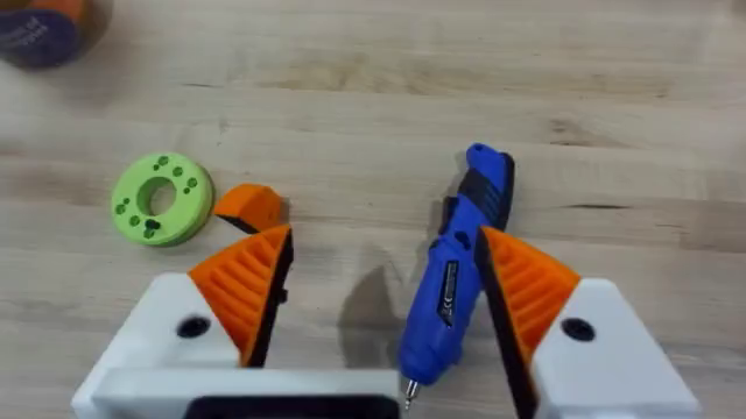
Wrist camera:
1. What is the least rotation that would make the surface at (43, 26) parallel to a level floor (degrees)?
87
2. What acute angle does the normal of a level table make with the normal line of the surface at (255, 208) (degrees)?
77
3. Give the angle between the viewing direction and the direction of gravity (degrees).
14
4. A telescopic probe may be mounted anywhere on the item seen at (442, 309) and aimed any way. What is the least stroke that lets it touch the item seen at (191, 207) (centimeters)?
19.7
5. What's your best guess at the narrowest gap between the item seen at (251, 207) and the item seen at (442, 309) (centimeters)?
13.0
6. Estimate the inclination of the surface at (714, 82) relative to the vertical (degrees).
90
